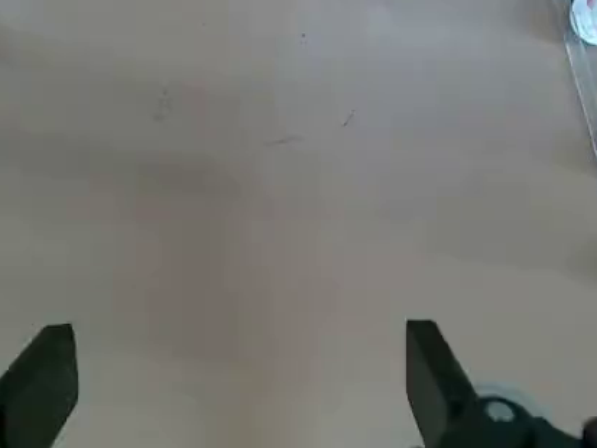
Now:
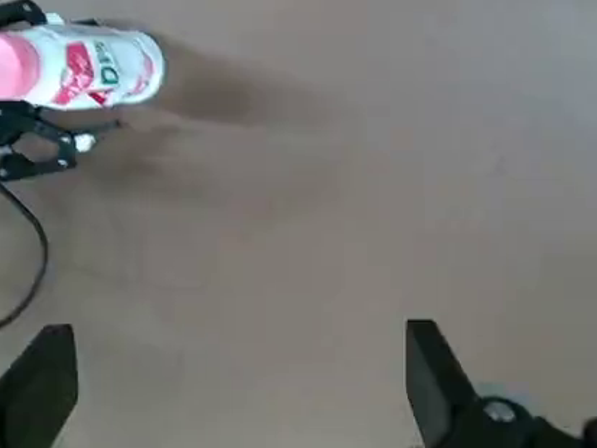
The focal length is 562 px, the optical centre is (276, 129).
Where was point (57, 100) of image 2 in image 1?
out of view
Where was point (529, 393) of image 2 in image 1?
[191, 287]
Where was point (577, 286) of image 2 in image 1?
[225, 199]
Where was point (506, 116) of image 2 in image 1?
[167, 58]
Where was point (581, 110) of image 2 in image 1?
[225, 55]
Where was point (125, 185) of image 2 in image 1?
out of view
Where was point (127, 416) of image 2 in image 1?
out of view
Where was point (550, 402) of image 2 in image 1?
[207, 293]
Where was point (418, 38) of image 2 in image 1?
out of view
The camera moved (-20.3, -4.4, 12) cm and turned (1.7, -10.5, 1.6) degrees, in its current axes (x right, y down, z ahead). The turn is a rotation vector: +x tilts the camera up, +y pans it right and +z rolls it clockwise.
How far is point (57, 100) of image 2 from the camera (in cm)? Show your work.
Same point in image 1: out of view, so can't triangulate
Depth by eye ≈ 36.3 cm
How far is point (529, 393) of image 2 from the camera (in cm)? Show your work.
Same point in image 1: (191, 287)
Lens distortion: small
With the camera's turn undone = (191, 287) rotated by (-1.7, 10.5, -1.6) degrees = (299, 304)
Disparity in x = 299 - 529 = -230 px
Pixels from centre = 299 - 276 = 23 px
Depth = (focal length · move right - pixels from centre · move ahead) / disparity = (562 · (-20.3) - 23 · 12) / (-230) = (-11408.6 - 276) / (-230) = -11684.6 / (-230) = 50.8 cm
